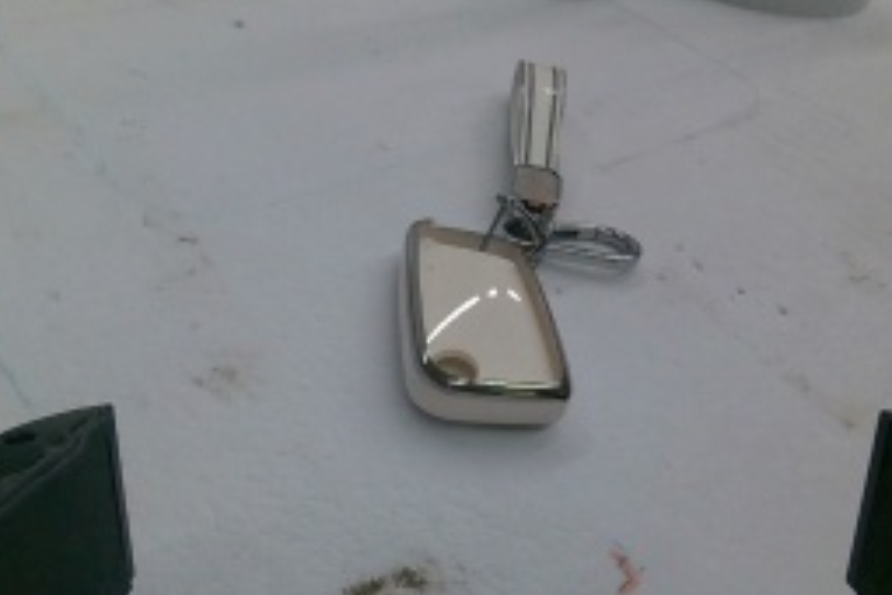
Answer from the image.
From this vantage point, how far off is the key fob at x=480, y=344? 19.2 cm
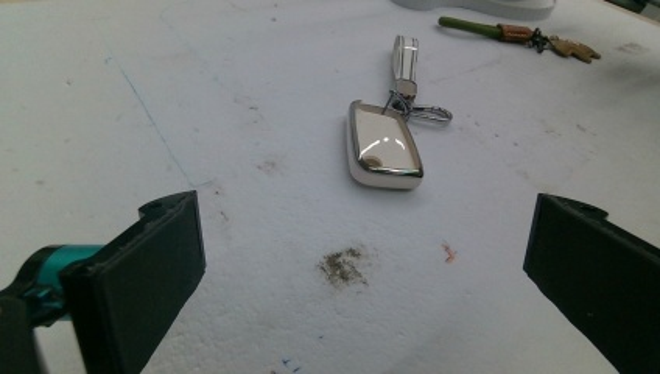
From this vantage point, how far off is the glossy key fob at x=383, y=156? 19.1 cm
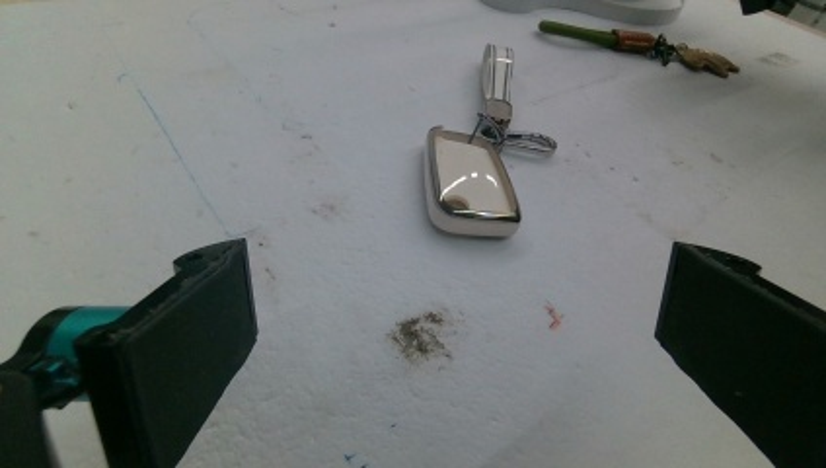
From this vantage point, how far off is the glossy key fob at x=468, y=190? 19.3 cm
